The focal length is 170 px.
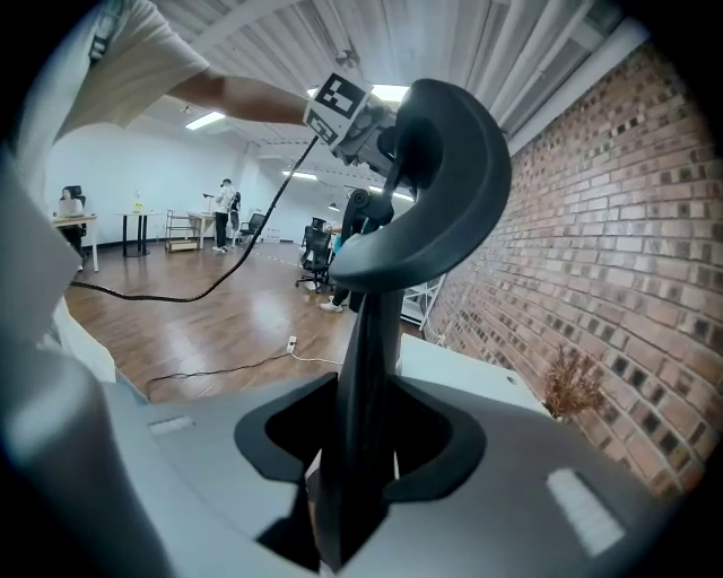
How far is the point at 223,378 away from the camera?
864 millimetres

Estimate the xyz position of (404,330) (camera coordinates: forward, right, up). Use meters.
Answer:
(2.502, 0.592, -0.615)

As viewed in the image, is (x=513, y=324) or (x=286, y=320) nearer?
(x=513, y=324)

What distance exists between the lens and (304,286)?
284.8 cm

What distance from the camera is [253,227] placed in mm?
4119

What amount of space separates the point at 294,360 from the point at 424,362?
1.134 metres

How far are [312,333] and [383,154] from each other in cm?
175.2

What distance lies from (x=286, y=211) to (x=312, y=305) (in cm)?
373.5

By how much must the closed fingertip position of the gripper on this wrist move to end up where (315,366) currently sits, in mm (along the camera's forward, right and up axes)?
(1211, -408, -586)

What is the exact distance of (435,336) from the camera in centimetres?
189.1

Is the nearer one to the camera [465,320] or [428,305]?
[465,320]

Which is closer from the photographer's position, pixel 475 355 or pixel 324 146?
pixel 475 355

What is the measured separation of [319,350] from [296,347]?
21.0 cm

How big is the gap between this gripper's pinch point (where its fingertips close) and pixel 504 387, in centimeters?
71.9

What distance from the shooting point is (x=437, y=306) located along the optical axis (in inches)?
89.43

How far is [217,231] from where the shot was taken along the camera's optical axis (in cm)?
273.3

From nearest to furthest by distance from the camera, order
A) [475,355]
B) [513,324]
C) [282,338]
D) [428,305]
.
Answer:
[513,324] → [475,355] → [282,338] → [428,305]

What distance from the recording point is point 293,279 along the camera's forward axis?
9.764 feet

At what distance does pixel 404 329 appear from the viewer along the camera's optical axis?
2524mm

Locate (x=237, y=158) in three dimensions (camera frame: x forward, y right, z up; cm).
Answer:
(316.9, -333.5, 342.1)

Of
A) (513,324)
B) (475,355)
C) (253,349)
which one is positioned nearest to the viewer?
(513,324)

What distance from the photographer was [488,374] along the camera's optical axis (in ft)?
1.811

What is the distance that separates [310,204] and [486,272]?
15.841 feet

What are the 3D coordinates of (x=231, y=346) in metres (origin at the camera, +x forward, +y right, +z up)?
(1.144, -1.098, -0.461)

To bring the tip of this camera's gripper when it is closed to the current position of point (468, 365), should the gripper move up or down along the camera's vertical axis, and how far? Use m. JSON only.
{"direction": "down", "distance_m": 0.248}

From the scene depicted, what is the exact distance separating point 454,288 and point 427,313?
2.510 feet

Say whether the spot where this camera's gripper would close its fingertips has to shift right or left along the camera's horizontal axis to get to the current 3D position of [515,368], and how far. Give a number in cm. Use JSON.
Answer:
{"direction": "right", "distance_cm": 72.9}
